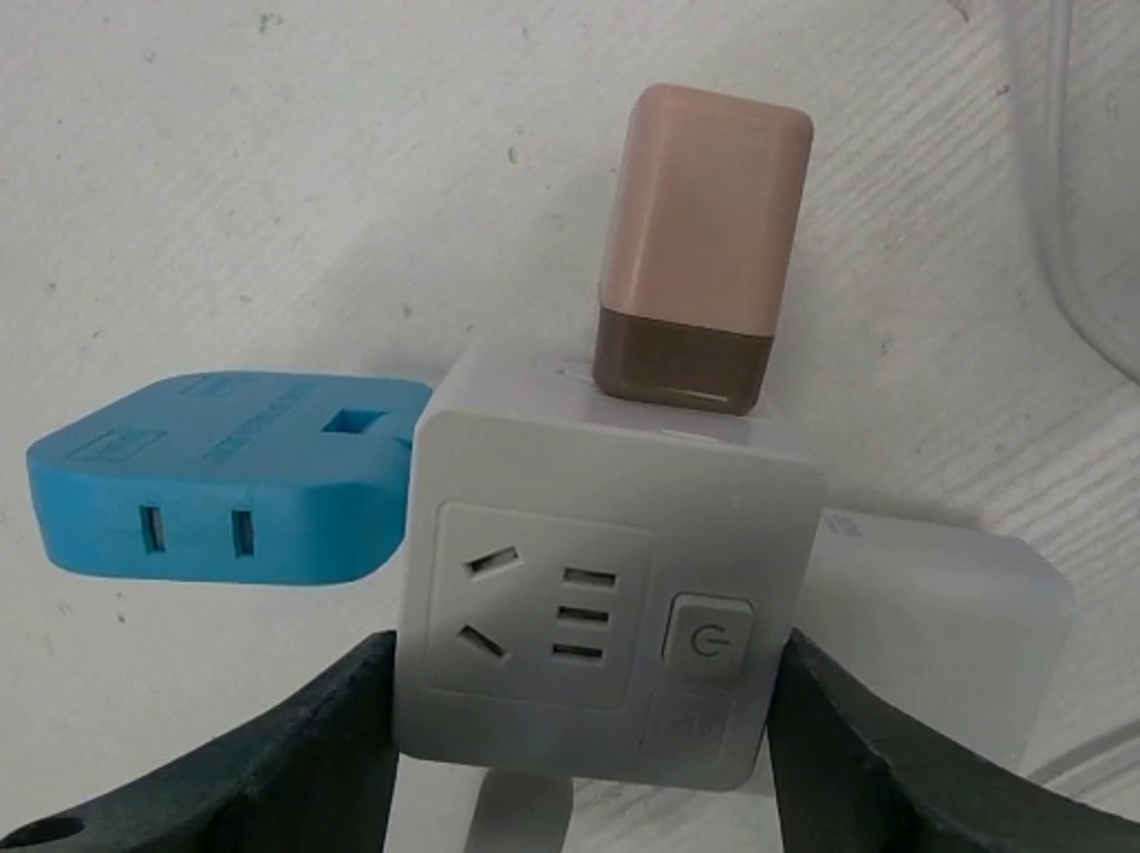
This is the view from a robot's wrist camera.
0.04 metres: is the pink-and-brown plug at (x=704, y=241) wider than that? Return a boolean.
False

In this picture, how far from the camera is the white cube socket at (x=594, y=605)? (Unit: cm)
12.6 centimetres.

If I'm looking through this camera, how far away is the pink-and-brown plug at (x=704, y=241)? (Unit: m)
0.122 metres.

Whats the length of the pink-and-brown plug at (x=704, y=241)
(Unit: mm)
44 millimetres.

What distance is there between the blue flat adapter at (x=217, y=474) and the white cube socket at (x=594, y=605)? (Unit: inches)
2.3 inches.

